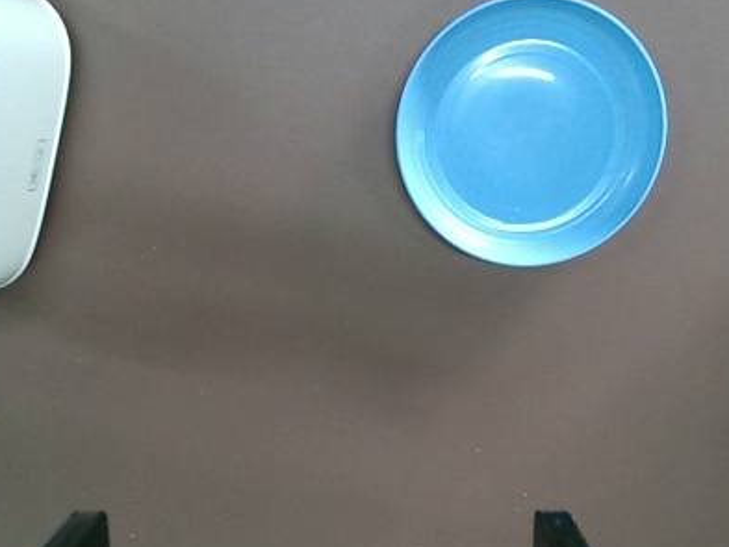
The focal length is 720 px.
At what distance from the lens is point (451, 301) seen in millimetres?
581

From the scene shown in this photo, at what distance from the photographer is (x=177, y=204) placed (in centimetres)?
55.8

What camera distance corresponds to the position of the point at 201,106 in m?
0.54

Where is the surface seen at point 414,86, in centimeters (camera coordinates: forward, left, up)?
(51.5, -3.6, 13.5)

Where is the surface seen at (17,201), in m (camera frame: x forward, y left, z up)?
(0.493, 0.239, 0.050)

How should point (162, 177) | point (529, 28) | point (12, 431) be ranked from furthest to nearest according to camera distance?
point (12, 431), point (162, 177), point (529, 28)

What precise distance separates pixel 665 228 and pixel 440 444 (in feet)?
0.84

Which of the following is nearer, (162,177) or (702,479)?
(162,177)

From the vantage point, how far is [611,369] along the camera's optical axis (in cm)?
59.9

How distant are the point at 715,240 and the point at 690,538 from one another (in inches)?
10.77

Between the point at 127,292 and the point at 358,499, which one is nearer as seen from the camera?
the point at 127,292

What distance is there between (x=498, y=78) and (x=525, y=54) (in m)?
0.03

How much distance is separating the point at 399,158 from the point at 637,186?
181 millimetres

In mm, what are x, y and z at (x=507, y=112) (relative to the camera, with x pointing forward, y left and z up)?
(536, -107, 121)

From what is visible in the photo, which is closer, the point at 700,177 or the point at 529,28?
the point at 529,28

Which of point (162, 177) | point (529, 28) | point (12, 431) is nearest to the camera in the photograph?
point (529, 28)

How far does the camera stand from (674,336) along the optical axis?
0.59m

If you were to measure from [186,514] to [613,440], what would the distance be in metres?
0.37

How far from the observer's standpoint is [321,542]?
639 millimetres

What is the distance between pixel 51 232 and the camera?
1.843 ft

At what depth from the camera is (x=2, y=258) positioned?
0.50 metres

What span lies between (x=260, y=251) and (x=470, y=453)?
0.25m

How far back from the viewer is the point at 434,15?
524 millimetres
